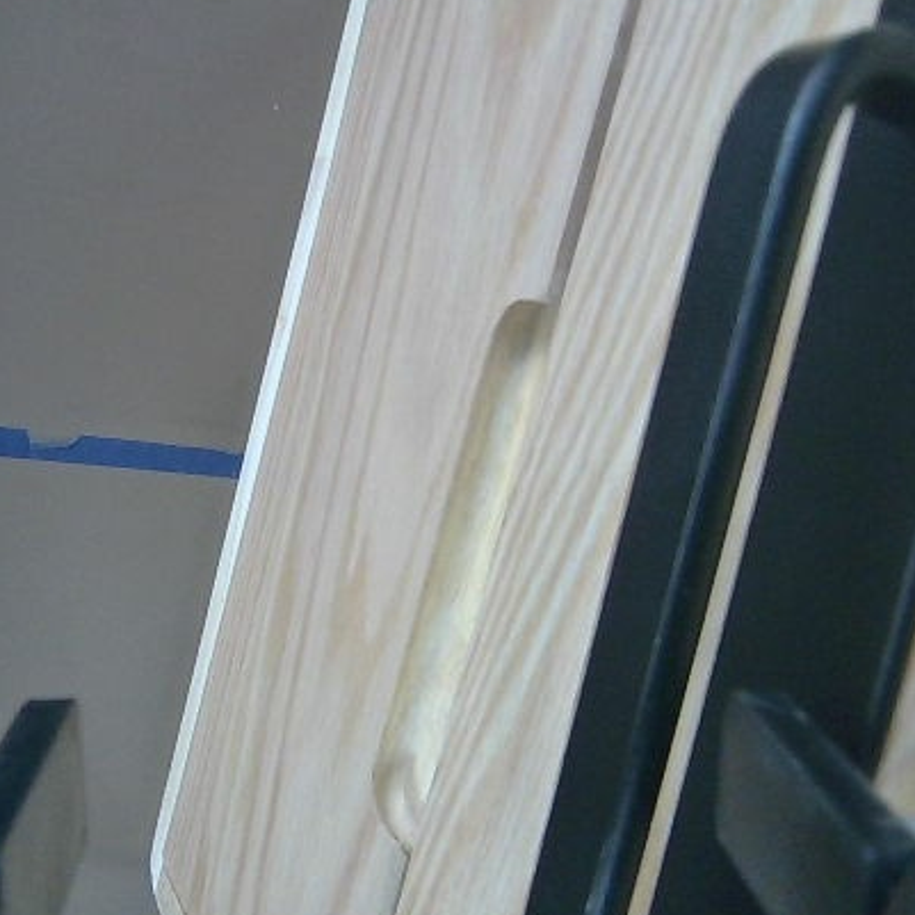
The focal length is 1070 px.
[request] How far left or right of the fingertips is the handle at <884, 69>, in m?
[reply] right by 0.057 meters
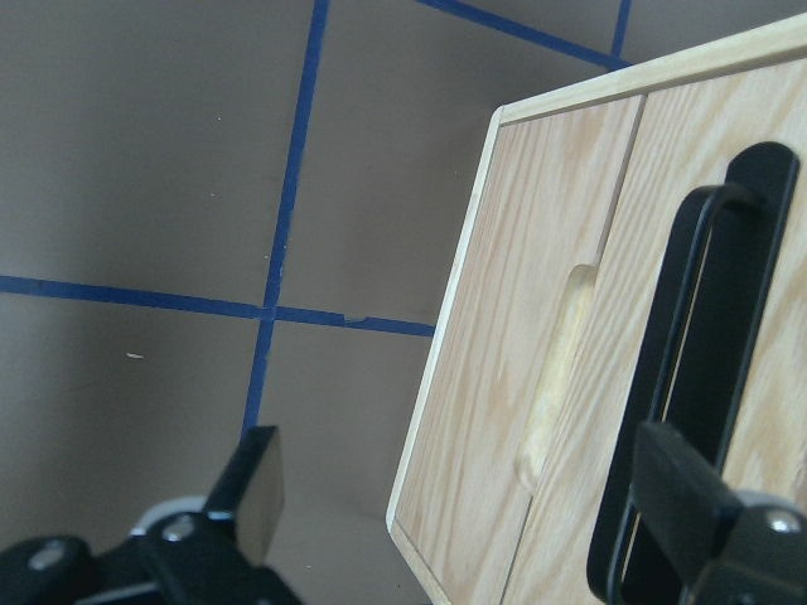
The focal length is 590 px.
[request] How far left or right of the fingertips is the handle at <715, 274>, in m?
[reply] right by 0.102 meters
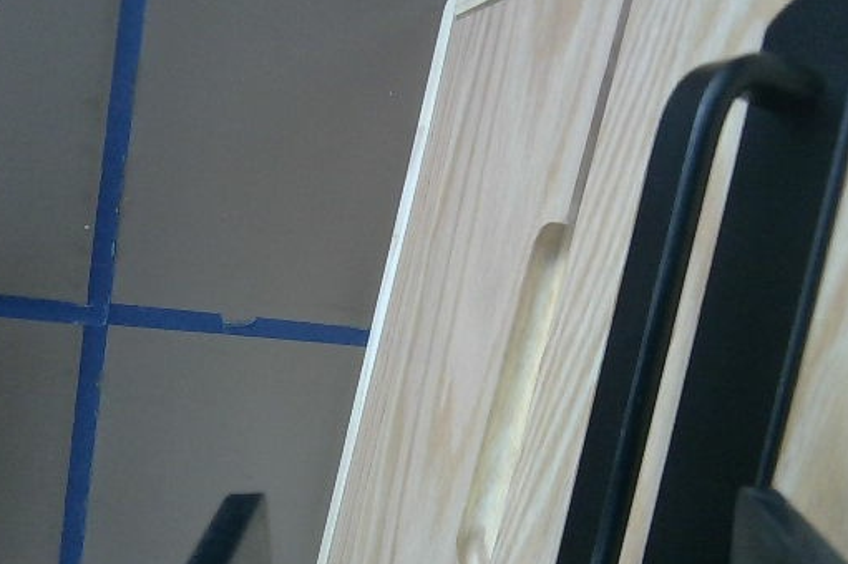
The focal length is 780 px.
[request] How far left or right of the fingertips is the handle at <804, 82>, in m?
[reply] right by 0.062 meters
